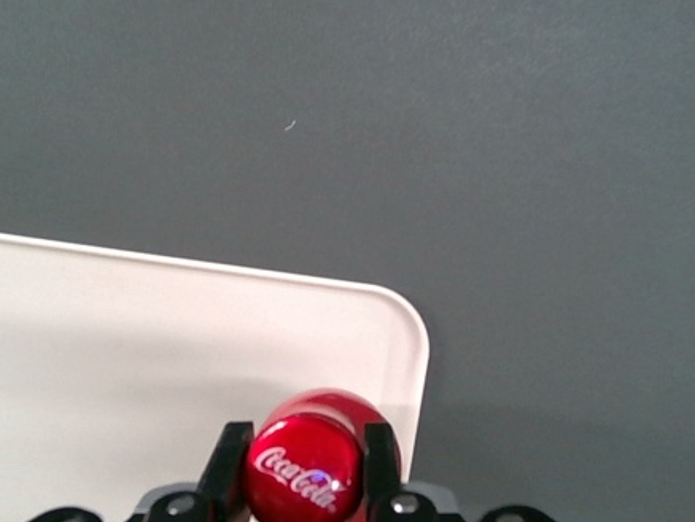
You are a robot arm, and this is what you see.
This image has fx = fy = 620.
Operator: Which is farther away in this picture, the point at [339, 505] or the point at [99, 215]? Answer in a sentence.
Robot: I think the point at [99, 215].
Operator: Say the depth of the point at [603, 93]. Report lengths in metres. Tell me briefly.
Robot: Maybe 0.319 m.
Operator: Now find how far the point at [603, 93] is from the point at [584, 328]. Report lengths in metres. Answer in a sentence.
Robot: The distance is about 0.125 m.
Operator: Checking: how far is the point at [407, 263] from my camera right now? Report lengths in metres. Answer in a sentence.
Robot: Its depth is about 0.325 m.
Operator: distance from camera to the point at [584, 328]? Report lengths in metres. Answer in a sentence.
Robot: The depth is 0.334 m.
